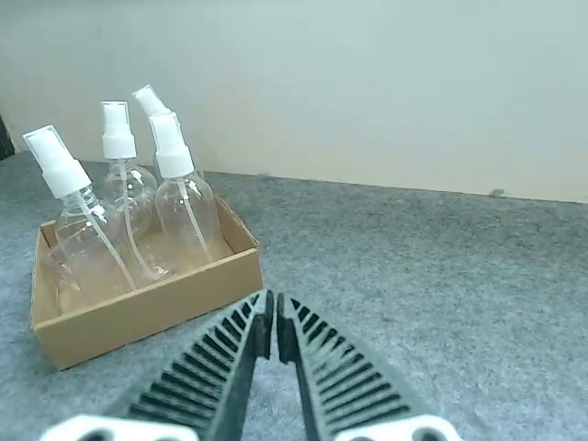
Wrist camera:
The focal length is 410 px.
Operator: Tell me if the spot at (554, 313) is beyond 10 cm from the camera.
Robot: yes
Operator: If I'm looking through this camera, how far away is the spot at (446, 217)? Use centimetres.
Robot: 40.4
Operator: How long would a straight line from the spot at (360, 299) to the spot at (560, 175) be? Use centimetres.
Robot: 24.6
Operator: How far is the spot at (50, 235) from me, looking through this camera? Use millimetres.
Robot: 373
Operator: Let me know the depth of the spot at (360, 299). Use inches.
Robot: 12.4
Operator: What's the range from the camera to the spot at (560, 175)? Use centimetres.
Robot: 40.2
